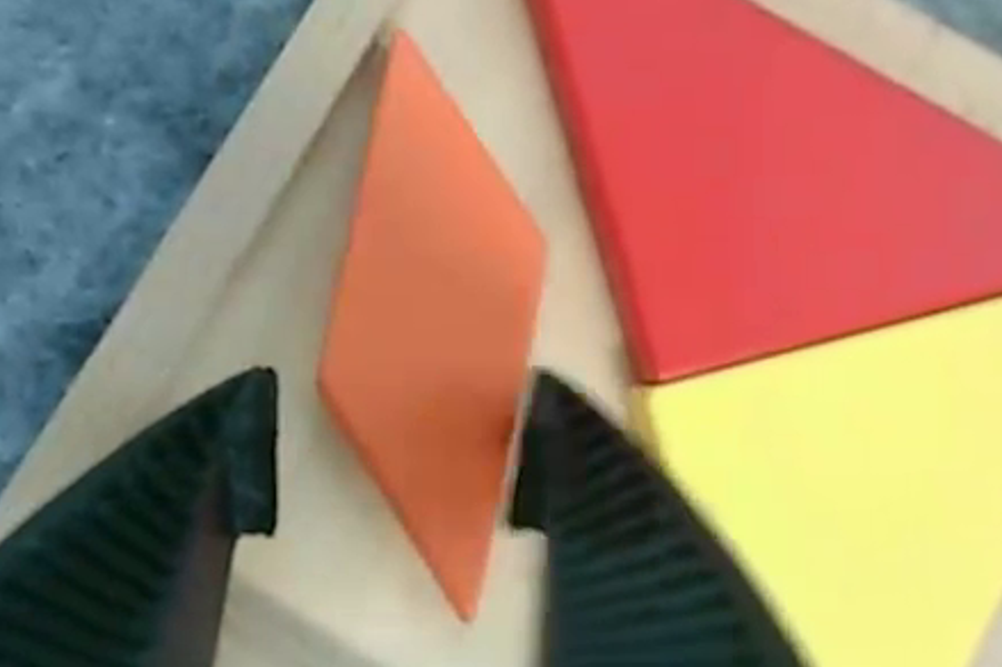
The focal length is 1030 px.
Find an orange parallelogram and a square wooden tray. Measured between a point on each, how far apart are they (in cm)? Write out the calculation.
Orange parallelogram: pixel (437, 325), depth ~ 12.9 cm
Square wooden tray: pixel (240, 199), depth ~ 13.4 cm
Gap in the image plane ~ 3.0 cm
Depth gap = 13.4 - 12.9 = 0.5 cm
Total distance = sqrt(gap in the image plane**2 + depth gap**2) = sqrt(3.0**2 + 0.5**2) = 3.0 cm
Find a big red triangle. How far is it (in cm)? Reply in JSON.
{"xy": [765, 211], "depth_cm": 13.1}
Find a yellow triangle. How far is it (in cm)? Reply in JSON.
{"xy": [843, 505], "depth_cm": 12.7}
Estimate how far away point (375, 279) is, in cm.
12.9
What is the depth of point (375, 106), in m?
0.13
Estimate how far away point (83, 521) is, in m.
0.10
